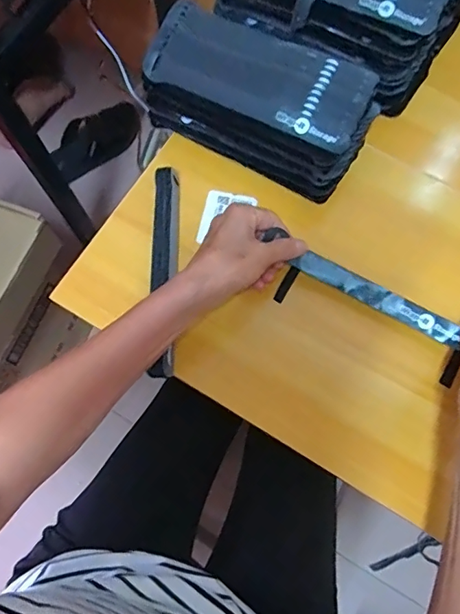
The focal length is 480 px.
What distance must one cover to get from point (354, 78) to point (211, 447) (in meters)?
0.40

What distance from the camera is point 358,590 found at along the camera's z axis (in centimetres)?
80.9

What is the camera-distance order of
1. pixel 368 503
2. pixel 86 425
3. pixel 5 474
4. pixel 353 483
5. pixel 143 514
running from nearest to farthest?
1. pixel 5 474
2. pixel 86 425
3. pixel 353 483
4. pixel 143 514
5. pixel 368 503

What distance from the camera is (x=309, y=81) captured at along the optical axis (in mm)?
420

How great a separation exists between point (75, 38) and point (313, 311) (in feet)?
3.11

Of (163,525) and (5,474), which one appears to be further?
(163,525)

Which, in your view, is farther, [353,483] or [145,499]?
[145,499]

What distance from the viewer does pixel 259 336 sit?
443mm

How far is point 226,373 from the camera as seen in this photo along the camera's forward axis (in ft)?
1.44

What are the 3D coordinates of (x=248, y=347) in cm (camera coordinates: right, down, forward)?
(1.7, 3.7, 44.2)

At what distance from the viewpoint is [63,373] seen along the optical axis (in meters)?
0.33

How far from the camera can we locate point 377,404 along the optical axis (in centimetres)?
40.9

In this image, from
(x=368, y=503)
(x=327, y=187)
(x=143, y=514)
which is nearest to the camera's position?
(x=327, y=187)

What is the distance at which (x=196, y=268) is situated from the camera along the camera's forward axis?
0.36 meters

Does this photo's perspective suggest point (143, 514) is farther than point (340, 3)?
Yes

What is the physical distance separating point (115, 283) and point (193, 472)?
224 millimetres

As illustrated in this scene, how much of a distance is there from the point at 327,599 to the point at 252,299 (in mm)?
295

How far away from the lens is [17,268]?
2.033ft

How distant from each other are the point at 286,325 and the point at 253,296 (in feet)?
0.13

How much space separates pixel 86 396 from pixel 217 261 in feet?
0.44

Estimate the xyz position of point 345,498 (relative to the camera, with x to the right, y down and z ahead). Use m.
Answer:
(0.201, 0.333, 0.847)

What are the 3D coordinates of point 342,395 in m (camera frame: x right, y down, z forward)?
(0.097, 0.077, 0.418)

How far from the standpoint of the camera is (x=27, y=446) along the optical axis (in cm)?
30.9
